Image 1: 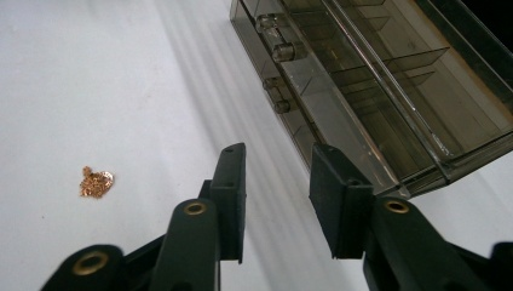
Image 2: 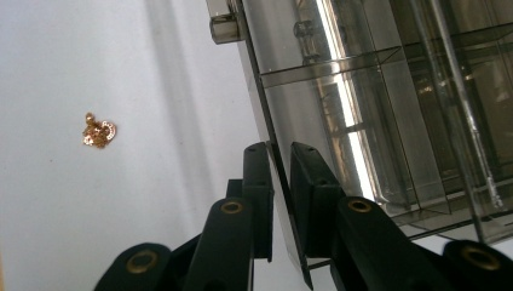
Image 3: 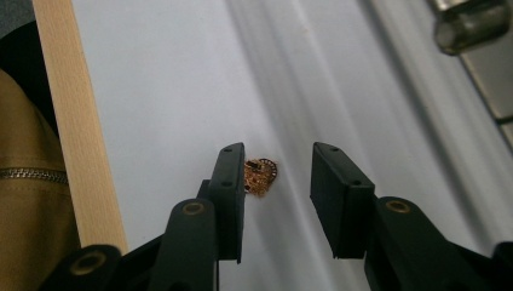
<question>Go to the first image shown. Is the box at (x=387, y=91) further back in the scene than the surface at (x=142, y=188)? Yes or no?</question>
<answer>No</answer>
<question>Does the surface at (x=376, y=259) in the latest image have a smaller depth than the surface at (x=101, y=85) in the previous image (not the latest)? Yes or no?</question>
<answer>Yes</answer>
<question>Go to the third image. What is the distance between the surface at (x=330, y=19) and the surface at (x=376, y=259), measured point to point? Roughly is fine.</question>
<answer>12 centimetres</answer>
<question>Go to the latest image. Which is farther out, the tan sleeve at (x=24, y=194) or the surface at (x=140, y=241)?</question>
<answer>The tan sleeve at (x=24, y=194)</answer>
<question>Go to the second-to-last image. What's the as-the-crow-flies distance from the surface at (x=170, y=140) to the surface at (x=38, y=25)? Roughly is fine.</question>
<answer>12 centimetres</answer>
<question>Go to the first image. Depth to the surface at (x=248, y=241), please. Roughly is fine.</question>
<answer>19 centimetres</answer>
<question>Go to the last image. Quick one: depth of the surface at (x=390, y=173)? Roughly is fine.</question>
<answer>13 centimetres</answer>
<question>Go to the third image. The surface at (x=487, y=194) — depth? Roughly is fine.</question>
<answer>13 centimetres</answer>
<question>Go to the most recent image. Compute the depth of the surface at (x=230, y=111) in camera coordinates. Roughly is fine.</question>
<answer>13 centimetres</answer>
